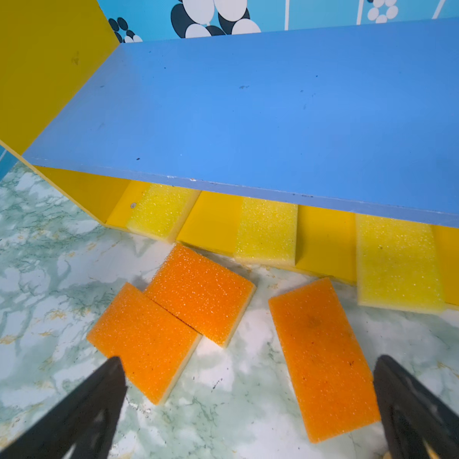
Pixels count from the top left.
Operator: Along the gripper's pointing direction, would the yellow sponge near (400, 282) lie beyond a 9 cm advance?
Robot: yes
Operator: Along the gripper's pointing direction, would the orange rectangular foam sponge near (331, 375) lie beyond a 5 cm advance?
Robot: yes
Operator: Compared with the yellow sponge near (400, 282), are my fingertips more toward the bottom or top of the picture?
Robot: bottom
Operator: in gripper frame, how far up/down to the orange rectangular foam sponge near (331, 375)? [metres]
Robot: down: 0.122
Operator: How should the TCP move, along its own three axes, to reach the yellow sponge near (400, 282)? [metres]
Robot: right: 0.149, down: 0.065, forward: 0.132
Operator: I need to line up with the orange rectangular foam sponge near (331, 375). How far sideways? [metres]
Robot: right: 0.079
